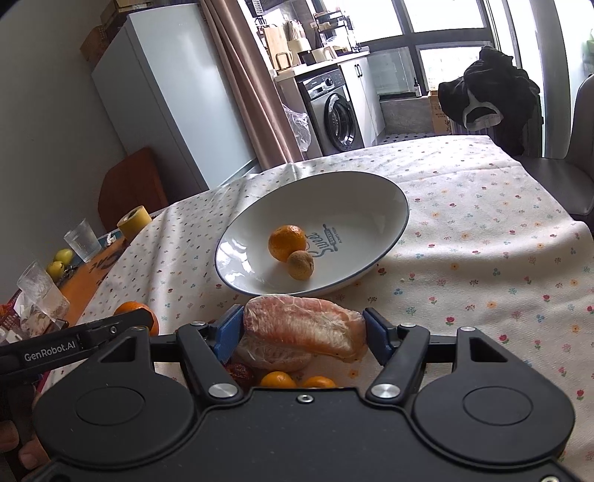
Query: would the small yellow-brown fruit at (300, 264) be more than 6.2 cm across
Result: no
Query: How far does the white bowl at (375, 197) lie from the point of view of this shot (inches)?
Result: 11.7
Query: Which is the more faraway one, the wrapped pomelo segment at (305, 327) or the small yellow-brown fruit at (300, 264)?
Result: small yellow-brown fruit
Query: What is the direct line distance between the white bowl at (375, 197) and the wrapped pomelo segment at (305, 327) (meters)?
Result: 0.213
